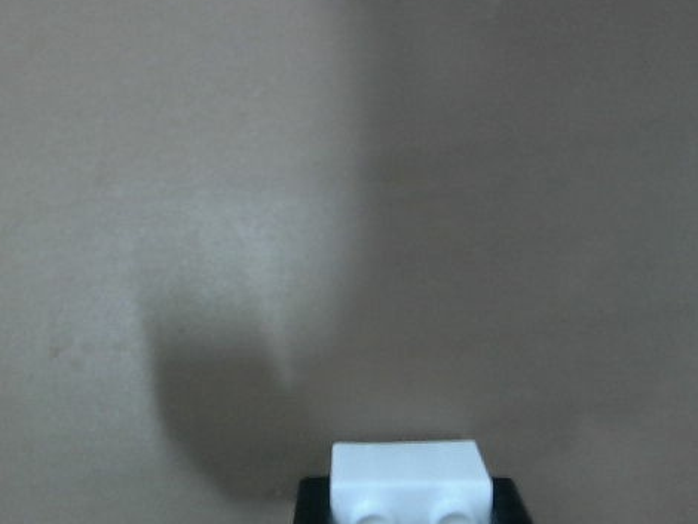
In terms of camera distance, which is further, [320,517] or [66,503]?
[66,503]

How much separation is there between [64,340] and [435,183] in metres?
0.09

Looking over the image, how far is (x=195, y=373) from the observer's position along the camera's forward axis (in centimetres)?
16.5

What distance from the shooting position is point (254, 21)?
151 mm

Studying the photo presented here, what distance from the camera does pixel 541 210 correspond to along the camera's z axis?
0.520 feet

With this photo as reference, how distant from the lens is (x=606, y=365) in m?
0.17

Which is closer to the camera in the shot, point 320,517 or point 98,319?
point 320,517

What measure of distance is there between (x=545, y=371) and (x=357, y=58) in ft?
0.28

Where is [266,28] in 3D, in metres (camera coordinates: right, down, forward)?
(-0.018, -0.051, 0.151)

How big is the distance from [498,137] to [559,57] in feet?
0.07

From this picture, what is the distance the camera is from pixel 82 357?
0.16m

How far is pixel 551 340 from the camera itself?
0.16m

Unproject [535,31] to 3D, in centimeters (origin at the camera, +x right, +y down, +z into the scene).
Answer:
(4.1, -5.1, 15.2)

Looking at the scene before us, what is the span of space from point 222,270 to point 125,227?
0.94 inches

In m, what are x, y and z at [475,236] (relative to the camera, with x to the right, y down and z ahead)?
(0.030, -0.006, 0.160)

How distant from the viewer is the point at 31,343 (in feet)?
0.54

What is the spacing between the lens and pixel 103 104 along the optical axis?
0.504 feet

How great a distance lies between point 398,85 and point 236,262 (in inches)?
2.14

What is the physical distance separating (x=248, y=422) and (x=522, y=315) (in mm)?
70

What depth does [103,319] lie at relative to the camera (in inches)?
6.38

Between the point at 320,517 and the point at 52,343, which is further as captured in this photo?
the point at 52,343
